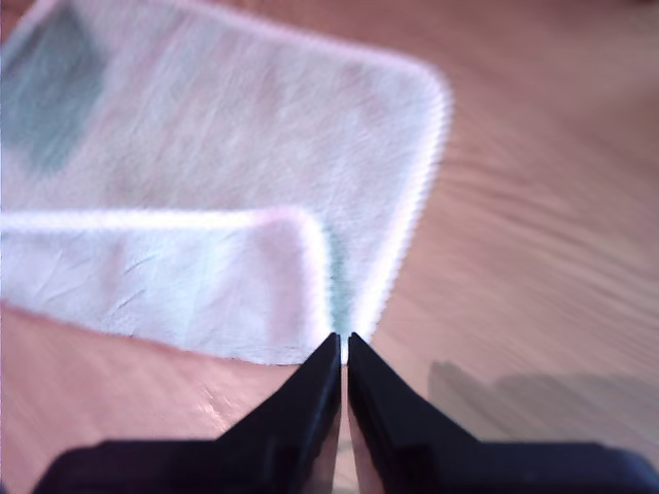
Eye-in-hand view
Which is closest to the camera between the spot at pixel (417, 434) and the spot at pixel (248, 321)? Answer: The closer one is the spot at pixel (417, 434).
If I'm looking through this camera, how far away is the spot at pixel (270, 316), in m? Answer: 0.234 m or so.
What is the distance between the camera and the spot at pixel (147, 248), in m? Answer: Around 0.251 m.
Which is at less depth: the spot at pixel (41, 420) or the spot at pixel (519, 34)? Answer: The spot at pixel (41, 420) sits closer.
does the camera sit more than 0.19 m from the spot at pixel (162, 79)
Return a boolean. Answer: True
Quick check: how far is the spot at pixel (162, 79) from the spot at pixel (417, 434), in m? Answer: Around 0.277 m, point to point.
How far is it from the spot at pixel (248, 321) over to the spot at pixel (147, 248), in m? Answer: 0.070 m
